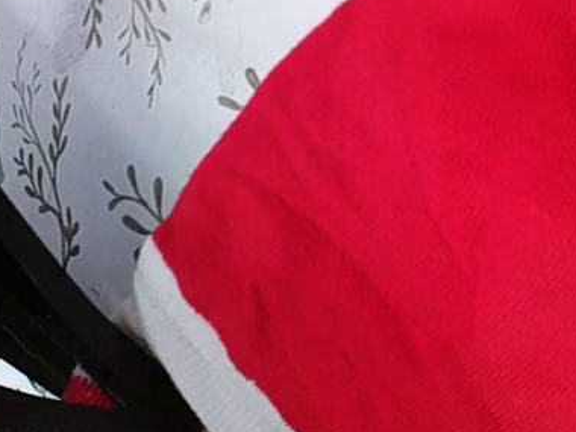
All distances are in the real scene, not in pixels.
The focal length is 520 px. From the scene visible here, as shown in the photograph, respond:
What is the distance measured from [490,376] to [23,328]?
0.102m

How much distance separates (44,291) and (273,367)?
51 millimetres

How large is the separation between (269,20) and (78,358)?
0.080m

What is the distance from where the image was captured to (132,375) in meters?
0.095

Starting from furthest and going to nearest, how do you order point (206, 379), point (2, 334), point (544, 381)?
point (2, 334), point (206, 379), point (544, 381)

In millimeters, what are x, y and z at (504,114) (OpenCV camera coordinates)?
(30, -15, 67)

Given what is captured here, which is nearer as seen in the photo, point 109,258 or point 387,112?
point 387,112

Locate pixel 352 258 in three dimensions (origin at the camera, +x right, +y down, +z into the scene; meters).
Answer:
(0.010, 0.006, 0.078)

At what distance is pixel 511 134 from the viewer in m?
0.066

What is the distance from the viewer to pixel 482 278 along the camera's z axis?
0.221 feet

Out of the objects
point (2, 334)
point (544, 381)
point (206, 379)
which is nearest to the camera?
point (544, 381)

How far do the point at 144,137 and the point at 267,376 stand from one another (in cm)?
6.6

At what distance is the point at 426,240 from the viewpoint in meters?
0.073

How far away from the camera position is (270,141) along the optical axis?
8.7cm

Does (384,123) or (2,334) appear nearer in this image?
(384,123)

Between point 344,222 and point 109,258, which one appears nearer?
point 344,222

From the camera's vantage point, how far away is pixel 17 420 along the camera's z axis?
7.4cm

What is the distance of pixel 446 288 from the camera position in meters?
0.070

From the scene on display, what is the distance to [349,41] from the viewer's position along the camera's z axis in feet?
0.272

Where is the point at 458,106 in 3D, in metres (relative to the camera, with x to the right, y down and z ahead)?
(0.024, -0.016, 0.071)

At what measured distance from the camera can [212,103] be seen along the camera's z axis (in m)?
0.107

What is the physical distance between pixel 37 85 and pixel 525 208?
144 mm
